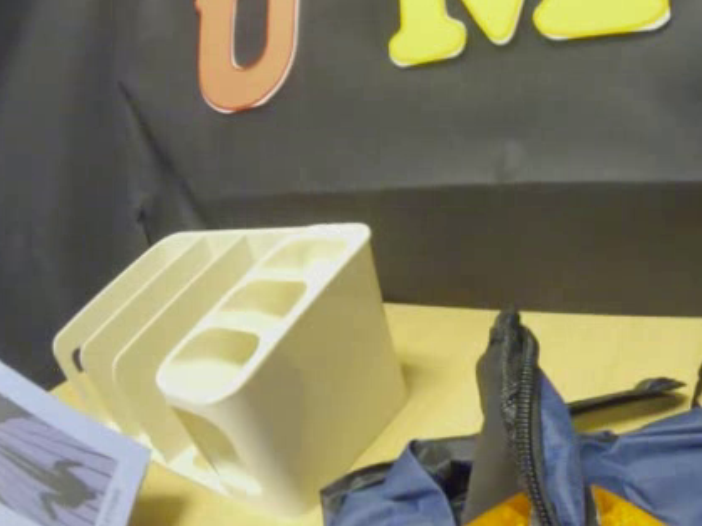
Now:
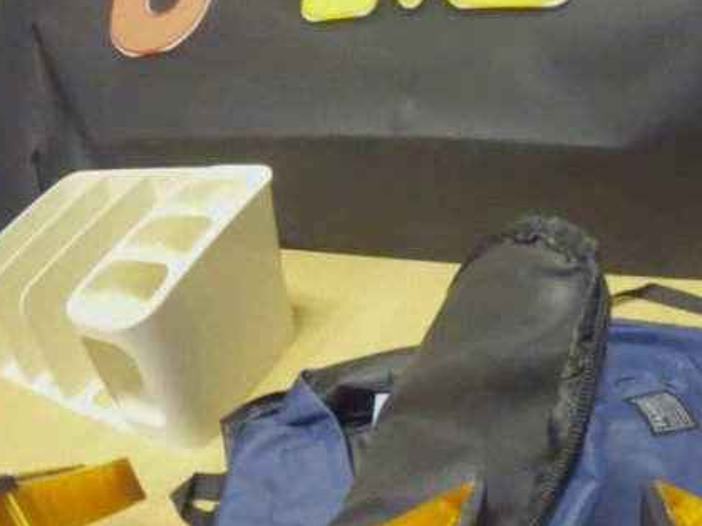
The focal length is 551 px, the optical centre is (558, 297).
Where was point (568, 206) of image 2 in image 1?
[692, 249]
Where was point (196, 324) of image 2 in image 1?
[299, 389]
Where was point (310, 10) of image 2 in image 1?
[399, 55]
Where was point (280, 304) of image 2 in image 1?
[388, 366]
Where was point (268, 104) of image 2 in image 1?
[370, 156]
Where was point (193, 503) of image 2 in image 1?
out of view
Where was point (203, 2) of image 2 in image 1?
[289, 53]
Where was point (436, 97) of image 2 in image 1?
[544, 137]
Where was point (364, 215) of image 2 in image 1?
[481, 265]
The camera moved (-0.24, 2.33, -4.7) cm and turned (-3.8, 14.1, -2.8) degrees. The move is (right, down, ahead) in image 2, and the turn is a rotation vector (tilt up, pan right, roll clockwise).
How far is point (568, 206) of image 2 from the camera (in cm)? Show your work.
Match in image 1: (692, 249)
Lens distortion: too large to triangulate
Estimated depth ≈ 62.8 cm
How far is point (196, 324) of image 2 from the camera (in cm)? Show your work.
Match in image 1: (299, 389)
Lens distortion: too large to triangulate
Estimated depth ≈ 35.6 cm
